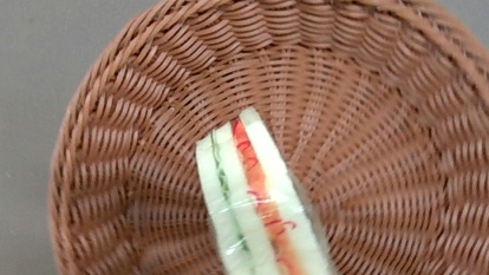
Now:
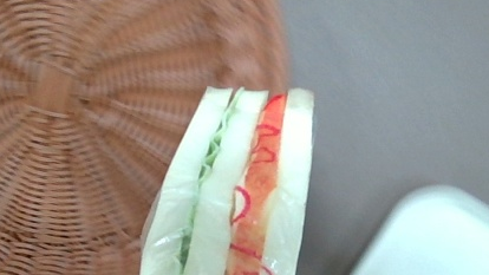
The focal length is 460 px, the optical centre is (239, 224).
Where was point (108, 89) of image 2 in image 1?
[333, 202]
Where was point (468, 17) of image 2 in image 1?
out of view
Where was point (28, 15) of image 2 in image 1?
hidden
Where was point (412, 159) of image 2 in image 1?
out of view
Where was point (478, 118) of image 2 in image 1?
out of view
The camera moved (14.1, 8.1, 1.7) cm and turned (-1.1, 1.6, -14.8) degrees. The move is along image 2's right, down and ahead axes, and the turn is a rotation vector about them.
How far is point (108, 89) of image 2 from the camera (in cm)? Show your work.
Same point in image 1: (333, 202)
Lens distortion: small
Without the rotation = (333, 202) rotated by (1.1, -1.6, 14.8) degrees = (323, 216)
Parallax in x = 323 - 108 = 215 px
Pixels from centre = 323 - 239 = 84 px
Depth = (focal length * move right - pixels from centre * move ahead) / parallax = (460 * 14.1 - 84 * 1.7) / 215 = (6486 - 142.8) / 215 = 6343.2 / 215 = 29.5 cm
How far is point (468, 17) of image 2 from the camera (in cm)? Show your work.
Same point in image 1: out of view, so can't triangulate
Depth ≈ 27.7 cm
